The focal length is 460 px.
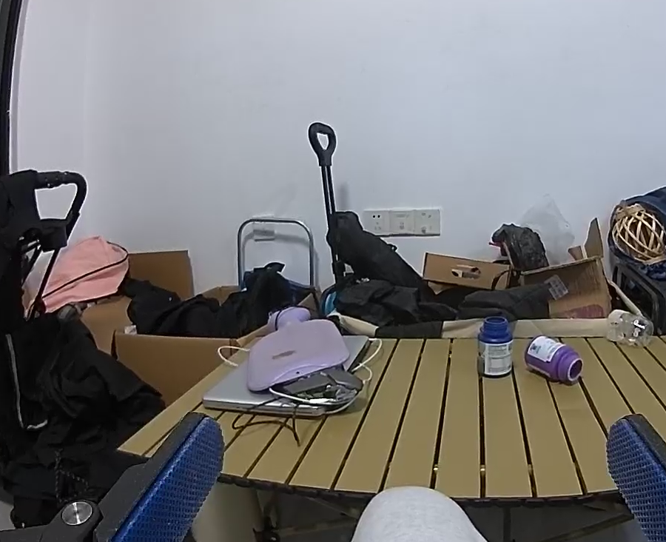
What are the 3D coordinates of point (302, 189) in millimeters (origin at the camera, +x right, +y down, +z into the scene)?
(-110, -280, 1568)

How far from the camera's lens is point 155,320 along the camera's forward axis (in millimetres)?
1190

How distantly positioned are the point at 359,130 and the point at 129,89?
1.04 metres

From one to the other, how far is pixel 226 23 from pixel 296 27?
0.975 feet

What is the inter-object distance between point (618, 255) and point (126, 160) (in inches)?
74.50

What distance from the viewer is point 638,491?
7.6 cm

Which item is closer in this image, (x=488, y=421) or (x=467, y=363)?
(x=488, y=421)

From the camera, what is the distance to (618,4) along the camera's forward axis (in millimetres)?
1140

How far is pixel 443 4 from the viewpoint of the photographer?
1.32m

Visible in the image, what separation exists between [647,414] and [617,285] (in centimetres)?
81.6

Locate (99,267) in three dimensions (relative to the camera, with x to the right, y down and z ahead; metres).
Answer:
(-0.878, -0.018, 1.544)

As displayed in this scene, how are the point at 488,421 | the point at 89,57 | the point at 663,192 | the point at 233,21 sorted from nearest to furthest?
1. the point at 488,421
2. the point at 663,192
3. the point at 233,21
4. the point at 89,57

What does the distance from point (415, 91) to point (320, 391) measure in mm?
1104

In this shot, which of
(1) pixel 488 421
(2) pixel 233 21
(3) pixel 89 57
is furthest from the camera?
(3) pixel 89 57

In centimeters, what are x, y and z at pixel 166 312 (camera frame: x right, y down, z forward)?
(-47.6, 11.3, 122.7)

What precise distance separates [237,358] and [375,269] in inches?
20.72

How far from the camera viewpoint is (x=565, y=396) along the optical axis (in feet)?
2.08

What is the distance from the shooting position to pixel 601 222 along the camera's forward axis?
1.30m

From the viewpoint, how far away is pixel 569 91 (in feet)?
4.12

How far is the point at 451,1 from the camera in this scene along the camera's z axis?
130.8 centimetres

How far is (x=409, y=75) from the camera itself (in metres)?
1.40

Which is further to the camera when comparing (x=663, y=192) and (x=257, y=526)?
(x=663, y=192)
